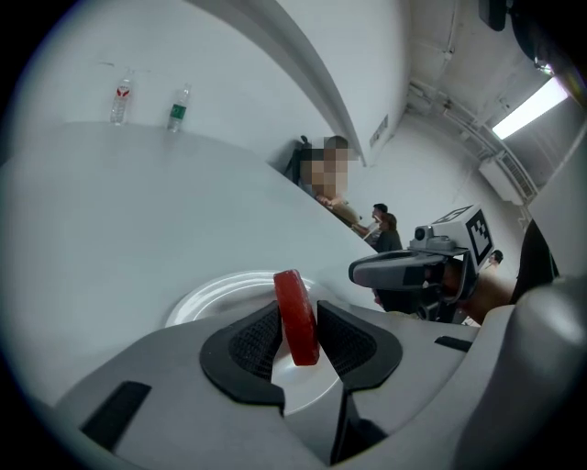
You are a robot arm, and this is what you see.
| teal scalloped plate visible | Nope |
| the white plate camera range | 4 inches |
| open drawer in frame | Nope |
